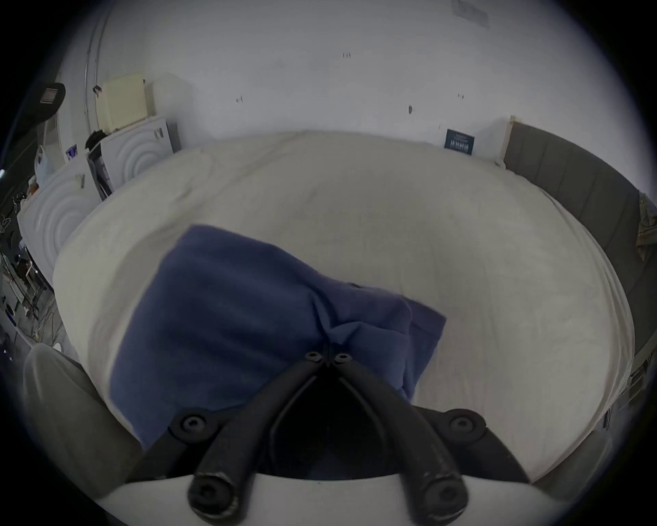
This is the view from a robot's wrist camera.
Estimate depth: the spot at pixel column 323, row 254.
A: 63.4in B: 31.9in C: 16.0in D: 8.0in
D

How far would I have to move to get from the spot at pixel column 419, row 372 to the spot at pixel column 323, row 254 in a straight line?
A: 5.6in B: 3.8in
A

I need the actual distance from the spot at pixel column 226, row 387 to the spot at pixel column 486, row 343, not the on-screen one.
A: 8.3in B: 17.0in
A

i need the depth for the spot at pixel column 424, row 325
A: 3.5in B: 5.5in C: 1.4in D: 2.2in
B

